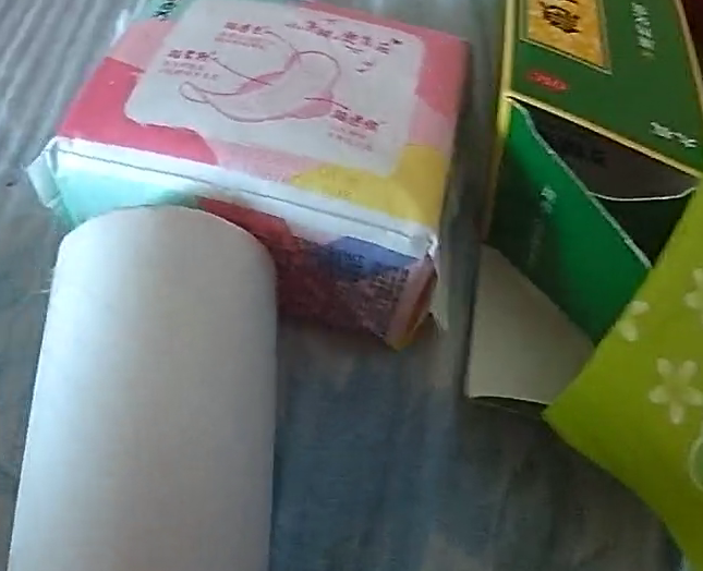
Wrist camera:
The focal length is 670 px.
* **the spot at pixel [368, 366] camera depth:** 15.2 centimetres
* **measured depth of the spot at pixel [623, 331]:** 11.5 centimetres
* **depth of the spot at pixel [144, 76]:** 13.2 centimetres
